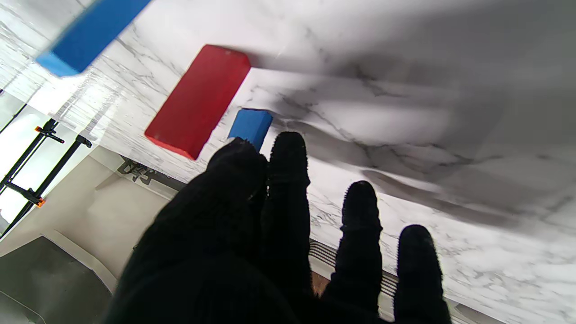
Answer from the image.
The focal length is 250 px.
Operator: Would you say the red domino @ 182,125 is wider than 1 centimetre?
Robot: Yes
